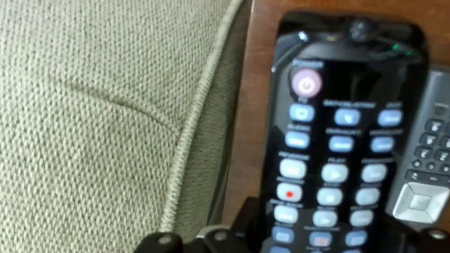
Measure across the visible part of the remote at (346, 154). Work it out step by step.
Real span ≈ 4.6 cm
Endpoints: (266, 143), (395, 161)
Span in pixels = √((395 − 266)² + (161 − 143)²) = 130 px
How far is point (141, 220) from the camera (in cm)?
19.9
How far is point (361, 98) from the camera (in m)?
0.112
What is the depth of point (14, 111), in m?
0.179
